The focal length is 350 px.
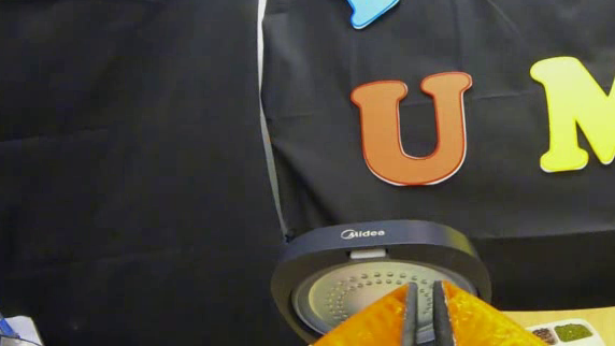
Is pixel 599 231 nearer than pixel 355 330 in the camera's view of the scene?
No

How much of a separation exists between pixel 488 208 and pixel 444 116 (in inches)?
10.92

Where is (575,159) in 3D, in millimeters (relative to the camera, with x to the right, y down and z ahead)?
(571, -19, 578)

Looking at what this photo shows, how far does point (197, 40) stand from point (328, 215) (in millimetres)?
680

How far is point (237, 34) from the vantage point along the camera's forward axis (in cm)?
97.6

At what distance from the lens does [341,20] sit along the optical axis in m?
0.929

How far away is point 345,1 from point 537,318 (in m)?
1.069

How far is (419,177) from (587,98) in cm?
46.6

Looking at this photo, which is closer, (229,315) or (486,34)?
(486,34)

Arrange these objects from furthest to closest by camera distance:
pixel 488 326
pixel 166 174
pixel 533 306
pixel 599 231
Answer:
pixel 166 174 > pixel 533 306 > pixel 599 231 > pixel 488 326

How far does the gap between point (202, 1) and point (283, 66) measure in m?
0.353

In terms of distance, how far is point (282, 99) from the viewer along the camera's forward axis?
104.8cm

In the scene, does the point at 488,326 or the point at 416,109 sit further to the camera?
the point at 416,109

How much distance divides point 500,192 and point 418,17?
562 millimetres

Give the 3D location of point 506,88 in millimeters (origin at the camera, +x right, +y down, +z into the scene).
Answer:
(450, -219, 668)

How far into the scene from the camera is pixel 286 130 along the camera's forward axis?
1.047m

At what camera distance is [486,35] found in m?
0.685

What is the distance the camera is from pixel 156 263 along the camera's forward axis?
81.9 centimetres

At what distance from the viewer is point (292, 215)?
109.0cm

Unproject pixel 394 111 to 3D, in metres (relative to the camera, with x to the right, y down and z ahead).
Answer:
(0.221, -0.182, 0.856)

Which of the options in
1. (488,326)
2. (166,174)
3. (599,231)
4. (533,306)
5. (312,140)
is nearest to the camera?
(488,326)

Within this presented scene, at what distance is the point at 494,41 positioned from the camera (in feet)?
2.213

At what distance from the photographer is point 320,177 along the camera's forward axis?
38.99 inches
